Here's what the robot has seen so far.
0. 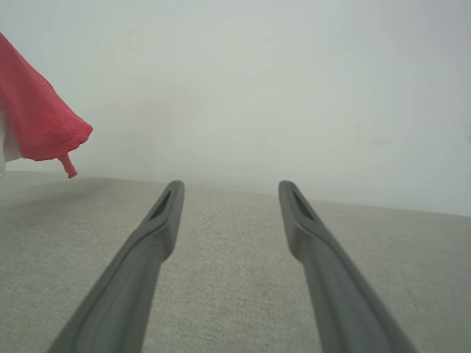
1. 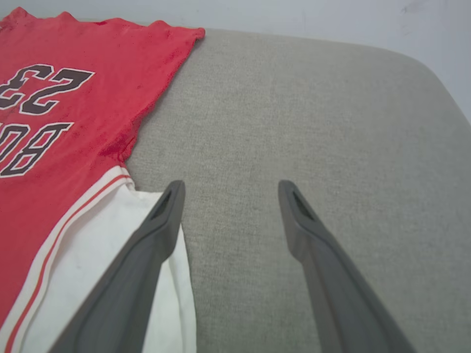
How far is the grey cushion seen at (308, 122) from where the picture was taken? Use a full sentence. The picture puts the grey cushion seen at (308, 122) at a depth of 254 mm.
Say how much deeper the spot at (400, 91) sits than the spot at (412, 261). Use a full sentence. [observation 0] The depth of the spot at (400, 91) exceeds that of the spot at (412, 261) by 179 mm.
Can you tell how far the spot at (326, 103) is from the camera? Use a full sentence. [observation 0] The spot at (326, 103) appears at a camera distance of 481 mm.
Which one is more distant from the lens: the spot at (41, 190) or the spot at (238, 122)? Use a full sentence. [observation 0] Between the spot at (41, 190) and the spot at (238, 122), the object deeper in the scene is the spot at (238, 122).
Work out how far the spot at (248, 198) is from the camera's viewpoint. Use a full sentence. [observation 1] The estimated depth of the spot at (248, 198) from the camera is 201 mm.
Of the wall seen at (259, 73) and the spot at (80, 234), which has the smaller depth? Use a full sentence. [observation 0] Between the spot at (80, 234) and the wall seen at (259, 73), the nearer to the camera turns out to be the spot at (80, 234).
